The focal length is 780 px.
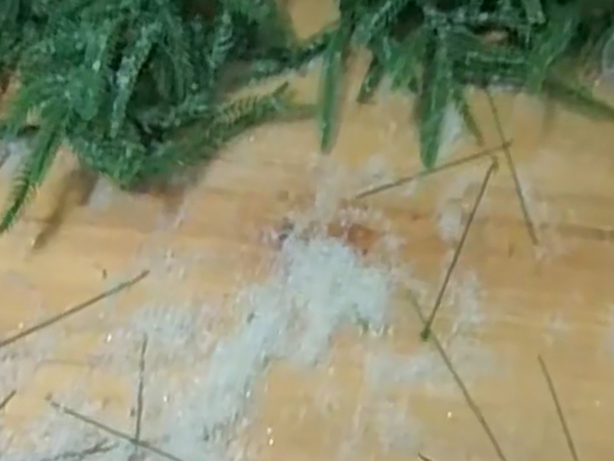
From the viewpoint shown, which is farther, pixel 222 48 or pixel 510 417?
pixel 222 48

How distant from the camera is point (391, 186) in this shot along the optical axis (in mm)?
388

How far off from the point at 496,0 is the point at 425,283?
157 mm

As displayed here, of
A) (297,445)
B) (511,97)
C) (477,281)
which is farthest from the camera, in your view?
(511,97)

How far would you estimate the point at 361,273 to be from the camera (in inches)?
14.31

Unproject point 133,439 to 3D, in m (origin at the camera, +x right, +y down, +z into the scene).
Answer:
(-0.074, 0.089, 0.330)

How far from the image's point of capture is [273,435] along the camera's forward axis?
331 mm

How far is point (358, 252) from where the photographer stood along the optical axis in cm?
37.0

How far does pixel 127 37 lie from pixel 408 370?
8.03 inches

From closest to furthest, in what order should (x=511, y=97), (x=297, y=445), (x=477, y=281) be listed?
1. (x=297, y=445)
2. (x=477, y=281)
3. (x=511, y=97)

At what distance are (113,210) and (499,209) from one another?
0.189 metres

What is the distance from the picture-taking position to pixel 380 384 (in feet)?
1.129

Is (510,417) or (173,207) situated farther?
(173,207)

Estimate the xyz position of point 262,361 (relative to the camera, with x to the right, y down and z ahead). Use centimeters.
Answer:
(-2.0, 5.8, 34.4)

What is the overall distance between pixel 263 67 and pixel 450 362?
17.9 cm

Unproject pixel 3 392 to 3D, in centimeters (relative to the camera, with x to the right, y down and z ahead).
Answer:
(-13.2, 7.1, 33.8)

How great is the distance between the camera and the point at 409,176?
39.0 centimetres

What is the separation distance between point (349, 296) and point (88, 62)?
16.3 cm

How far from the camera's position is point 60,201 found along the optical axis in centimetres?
37.7

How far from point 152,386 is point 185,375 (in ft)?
0.050

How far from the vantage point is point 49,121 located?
0.357 m

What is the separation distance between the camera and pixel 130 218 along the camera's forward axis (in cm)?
37.5
